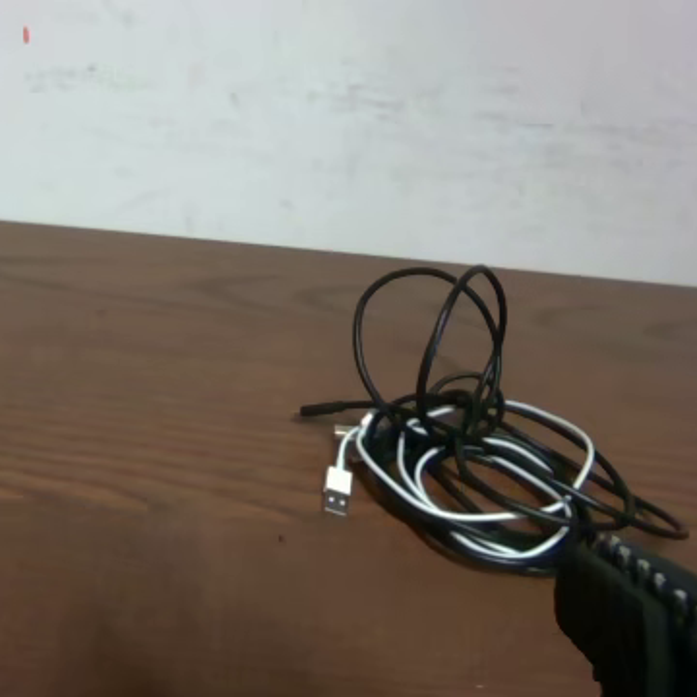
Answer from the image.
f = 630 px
**right shift needed to reach the small plug at pixel (337, 486)?**
Yes

**remaining fingertip advance to the small plug at pixel (337, 486)? Use cm.**
19.4 cm

